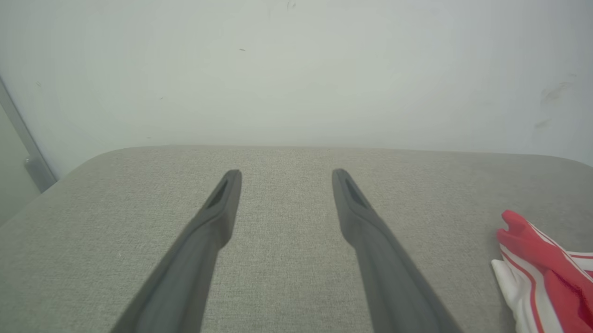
Q1. How far does the camera sit from the surface at (258,287) (centimetres)?
A1. 21.4 cm

Q2. How far does the camera sit from the surface at (354,197) (centimetres)?
A2. 8.5 cm

Q3. How far does the camera sit from the surface at (524,102) (centimetres)?
A3. 60.0 cm

Q4. How far does the camera sit from the surface at (532,313) (centimetres)?
A4. 19.1 cm

Q5. How far does the camera sit from the surface at (444,122) (centimetres)?
A5. 62.2 cm

Q6. How far does the camera sit from the surface at (316,119) (centimetres)?
A6. 59.8 cm

Q7. I'd like the distance from the camera to the surface at (370,104). Answer in centimetres.
A7. 58.4 cm

Q8. In three-dimensional space, how far apart are the surface at (354,197) and the surface at (258,287) (centimetres)?
A8. 17.4 cm

